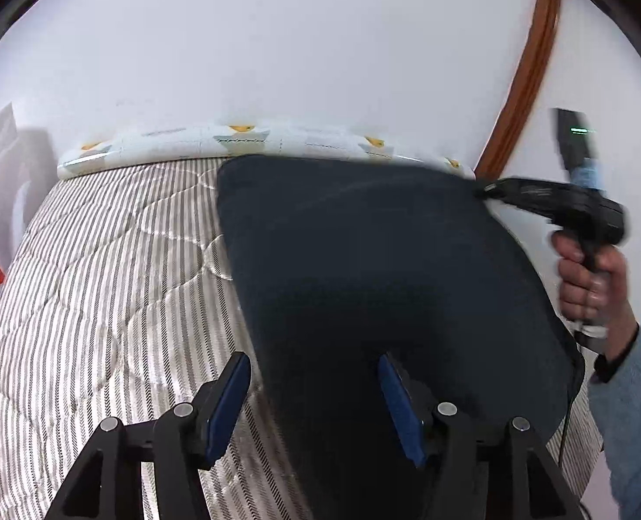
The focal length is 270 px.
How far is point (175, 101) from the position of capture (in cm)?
31.0

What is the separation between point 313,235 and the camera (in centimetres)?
18.6

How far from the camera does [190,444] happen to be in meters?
0.056

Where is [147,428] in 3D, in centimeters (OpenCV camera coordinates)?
(-5.6, 5.3, 5.9)

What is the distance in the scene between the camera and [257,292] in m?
0.154

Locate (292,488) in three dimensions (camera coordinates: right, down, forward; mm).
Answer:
(-15, 128, 109)

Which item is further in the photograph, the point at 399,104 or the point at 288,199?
the point at 399,104

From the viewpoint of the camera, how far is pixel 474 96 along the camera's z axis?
1.568ft

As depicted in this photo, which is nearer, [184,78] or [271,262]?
[271,262]

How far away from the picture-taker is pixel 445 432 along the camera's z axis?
6.0 cm

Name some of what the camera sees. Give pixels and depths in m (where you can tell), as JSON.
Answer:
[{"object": "striped quilted mattress", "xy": [100, 291], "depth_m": 0.165}, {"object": "dark navy cloth garment", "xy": [384, 269]}]

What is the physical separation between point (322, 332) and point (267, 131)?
354 millimetres

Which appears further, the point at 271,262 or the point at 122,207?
the point at 122,207

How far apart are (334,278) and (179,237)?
0.162 m

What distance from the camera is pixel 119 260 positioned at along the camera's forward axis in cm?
19.2

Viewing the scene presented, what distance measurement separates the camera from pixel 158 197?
0.267 metres

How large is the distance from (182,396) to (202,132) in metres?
0.359

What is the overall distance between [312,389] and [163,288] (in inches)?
5.69
